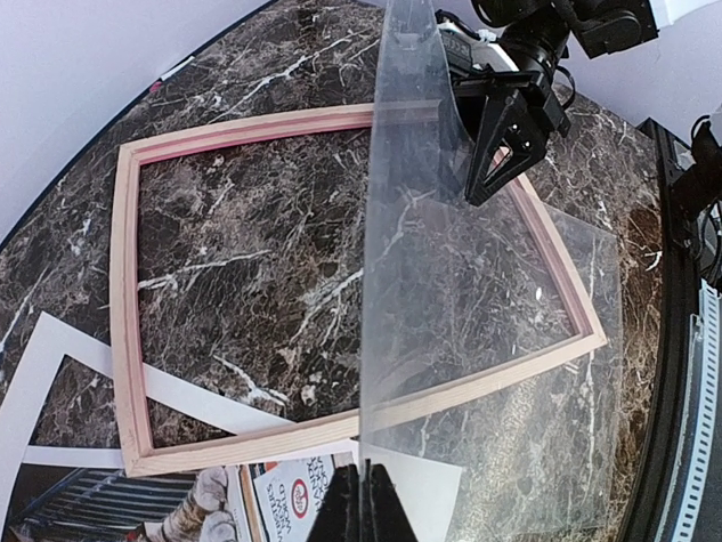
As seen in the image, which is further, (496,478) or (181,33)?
(181,33)

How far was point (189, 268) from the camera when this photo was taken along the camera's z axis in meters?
0.33

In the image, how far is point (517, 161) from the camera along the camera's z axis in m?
0.28

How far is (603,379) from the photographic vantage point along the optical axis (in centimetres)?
32.9

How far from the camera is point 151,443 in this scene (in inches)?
9.90

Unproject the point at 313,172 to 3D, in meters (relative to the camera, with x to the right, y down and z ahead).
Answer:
(-0.049, -0.101, 0.393)

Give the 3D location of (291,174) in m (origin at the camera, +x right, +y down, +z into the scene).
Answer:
(-0.071, -0.100, 0.390)

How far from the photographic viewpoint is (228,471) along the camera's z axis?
255 millimetres

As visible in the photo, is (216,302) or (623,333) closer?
(216,302)

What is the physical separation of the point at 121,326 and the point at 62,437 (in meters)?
0.12

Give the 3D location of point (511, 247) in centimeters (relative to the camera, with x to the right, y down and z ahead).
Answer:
(15.3, -2.4, 37.8)

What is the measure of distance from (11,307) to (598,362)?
23.41 inches

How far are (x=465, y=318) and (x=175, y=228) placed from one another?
28.4 cm

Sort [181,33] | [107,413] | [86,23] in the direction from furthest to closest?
[181,33], [86,23], [107,413]

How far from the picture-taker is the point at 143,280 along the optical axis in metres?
0.32

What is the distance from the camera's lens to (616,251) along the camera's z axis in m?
0.40

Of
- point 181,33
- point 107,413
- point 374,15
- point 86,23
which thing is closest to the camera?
point 107,413

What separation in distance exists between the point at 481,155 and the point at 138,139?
35.2 centimetres

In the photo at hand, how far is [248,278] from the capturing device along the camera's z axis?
33.3 cm

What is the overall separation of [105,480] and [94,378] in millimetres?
89

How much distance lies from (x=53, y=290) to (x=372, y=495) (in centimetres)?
37.7

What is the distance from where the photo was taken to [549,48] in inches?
10.31

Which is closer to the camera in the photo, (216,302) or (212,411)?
(212,411)
